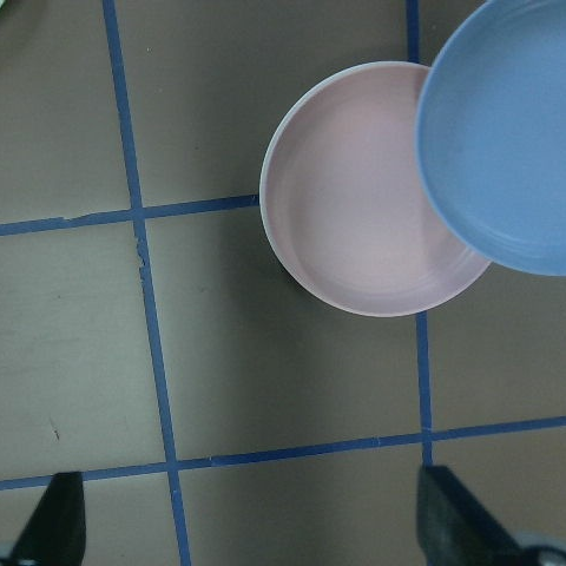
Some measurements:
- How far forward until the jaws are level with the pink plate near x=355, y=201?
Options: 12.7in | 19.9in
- 12.7in
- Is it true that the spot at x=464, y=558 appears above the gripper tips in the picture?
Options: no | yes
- no
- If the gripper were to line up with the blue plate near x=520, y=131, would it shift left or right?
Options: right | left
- right
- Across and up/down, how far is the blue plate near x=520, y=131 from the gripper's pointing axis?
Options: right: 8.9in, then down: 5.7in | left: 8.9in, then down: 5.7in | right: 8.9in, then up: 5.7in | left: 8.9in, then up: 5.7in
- right: 8.9in, then up: 5.7in
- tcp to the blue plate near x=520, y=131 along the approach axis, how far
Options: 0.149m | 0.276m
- 0.276m
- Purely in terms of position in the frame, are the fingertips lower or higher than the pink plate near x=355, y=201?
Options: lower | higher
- lower
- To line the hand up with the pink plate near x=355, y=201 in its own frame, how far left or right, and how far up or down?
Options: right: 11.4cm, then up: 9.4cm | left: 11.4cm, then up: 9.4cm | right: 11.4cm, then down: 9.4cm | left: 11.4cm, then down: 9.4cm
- right: 11.4cm, then up: 9.4cm
